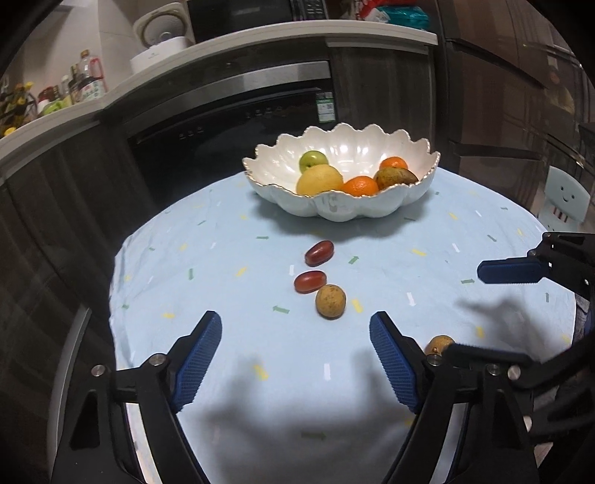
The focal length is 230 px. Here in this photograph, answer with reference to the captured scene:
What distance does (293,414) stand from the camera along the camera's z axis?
0.127 m

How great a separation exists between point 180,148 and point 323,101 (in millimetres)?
402

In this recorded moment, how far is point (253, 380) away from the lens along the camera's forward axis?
0.491 feet

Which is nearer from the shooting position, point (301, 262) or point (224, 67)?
point (301, 262)

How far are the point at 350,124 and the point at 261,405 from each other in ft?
2.106

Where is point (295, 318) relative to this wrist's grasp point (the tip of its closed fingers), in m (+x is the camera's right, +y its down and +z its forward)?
(0.001, 0.021, 0.058)

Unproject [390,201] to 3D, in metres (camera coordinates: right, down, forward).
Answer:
(0.097, -0.051, 0.214)

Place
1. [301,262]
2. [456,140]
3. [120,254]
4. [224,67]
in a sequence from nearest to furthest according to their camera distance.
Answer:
[301,262], [120,254], [224,67], [456,140]

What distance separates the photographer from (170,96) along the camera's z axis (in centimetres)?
42.3

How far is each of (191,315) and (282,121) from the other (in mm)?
518

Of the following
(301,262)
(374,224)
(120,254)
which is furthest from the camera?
(120,254)

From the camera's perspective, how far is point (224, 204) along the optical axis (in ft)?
1.183

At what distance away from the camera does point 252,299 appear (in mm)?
210

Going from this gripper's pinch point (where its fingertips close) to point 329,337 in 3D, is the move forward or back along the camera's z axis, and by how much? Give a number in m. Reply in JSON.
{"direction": "forward", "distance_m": 0.039}

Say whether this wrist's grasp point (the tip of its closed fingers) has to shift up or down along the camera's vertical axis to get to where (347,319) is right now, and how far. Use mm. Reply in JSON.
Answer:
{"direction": "down", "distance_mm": 20}

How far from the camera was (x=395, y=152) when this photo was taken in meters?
0.345

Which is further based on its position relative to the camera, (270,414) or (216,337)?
(270,414)

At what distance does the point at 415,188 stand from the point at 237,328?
229 mm

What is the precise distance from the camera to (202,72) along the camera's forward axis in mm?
399

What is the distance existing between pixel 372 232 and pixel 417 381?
208mm

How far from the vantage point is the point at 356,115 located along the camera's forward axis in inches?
20.76

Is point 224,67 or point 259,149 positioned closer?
point 259,149

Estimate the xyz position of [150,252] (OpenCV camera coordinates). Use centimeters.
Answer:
(-21.6, -0.1, 29.3)

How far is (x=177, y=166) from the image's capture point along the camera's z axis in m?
0.558

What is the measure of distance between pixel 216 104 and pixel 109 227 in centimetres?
41.9

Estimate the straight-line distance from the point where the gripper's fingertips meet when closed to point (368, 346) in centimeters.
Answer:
7.2

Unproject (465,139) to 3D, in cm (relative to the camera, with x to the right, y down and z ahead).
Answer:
(50.0, -33.0, 46.5)
